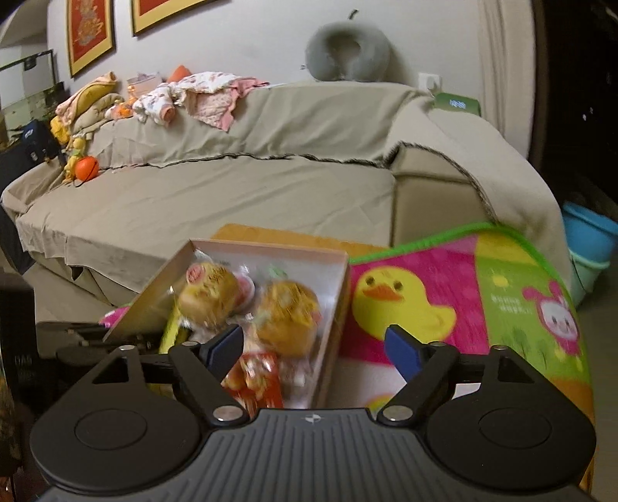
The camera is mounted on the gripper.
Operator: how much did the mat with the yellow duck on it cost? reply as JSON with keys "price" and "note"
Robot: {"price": null, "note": "can't tell the price from the photo"}
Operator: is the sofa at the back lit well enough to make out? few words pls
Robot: Yes, clearly visible
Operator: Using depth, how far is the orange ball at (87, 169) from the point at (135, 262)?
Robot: 105.7 cm
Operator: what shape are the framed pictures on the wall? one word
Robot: Rectangular
